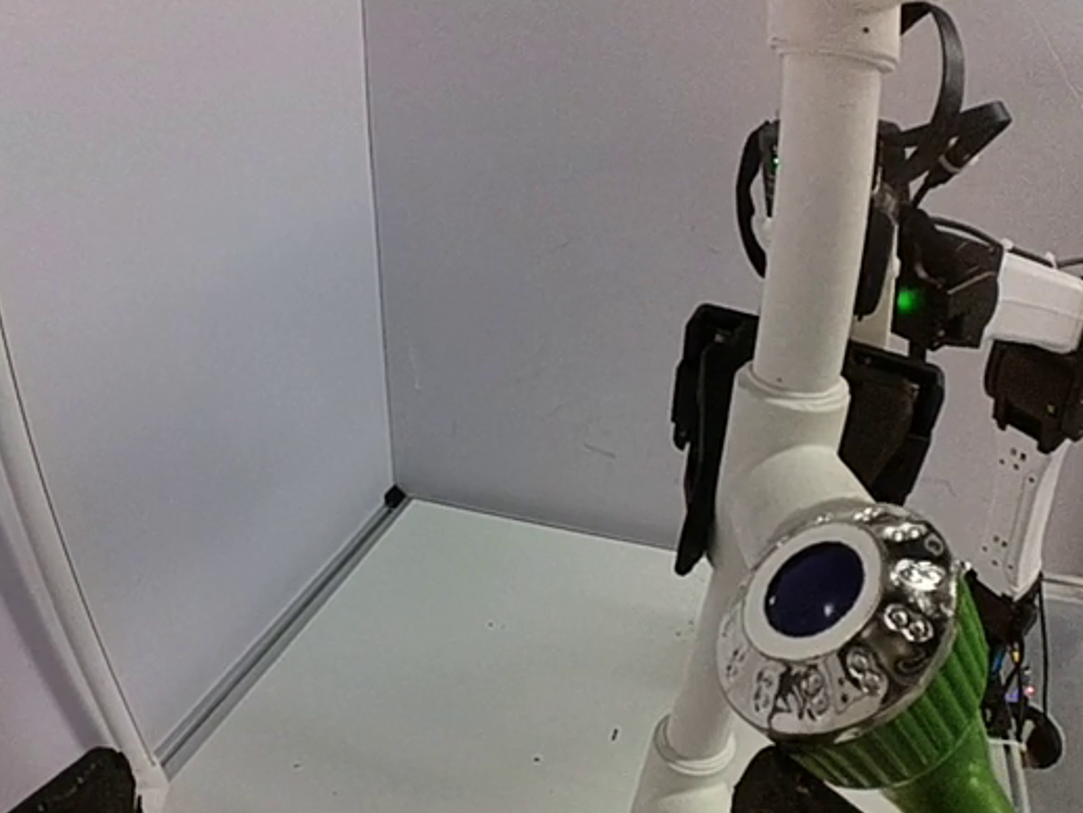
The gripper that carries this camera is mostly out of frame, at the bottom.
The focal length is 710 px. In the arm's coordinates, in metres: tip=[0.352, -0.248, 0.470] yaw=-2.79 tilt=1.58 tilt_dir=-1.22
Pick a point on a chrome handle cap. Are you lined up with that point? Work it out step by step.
Chrome handle cap: at (837, 619)
Spot straight below the gripper: below the picture
Error right in the picture ≈ 0.072 m
Error up in the picture ≈ 0.025 m
Picture right, in the arm's axes = (cos(yaw), sin(yaw)) = (cos(-2.79), sin(-2.79)) = (-0.939, -0.344)
Picture up, in the arm's axes = (-sin(yaw), cos(yaw)) = (0.344, -0.939)
Move = error right × picture right + error up × picture up = 0.072 × (-0.939, -0.344) + 0.025 × (0.344, -0.939) = (-0.059, -0.048) m
Goal = tip + move = (0.352, -0.248) + (-0.059, -0.048) = (0.293, -0.296) m
Length of the move = √((-0.059)² + (-0.048)²) = 0.076 m
Lined up (within 0.02 m)? 0.076 ≥ 0.02, so no
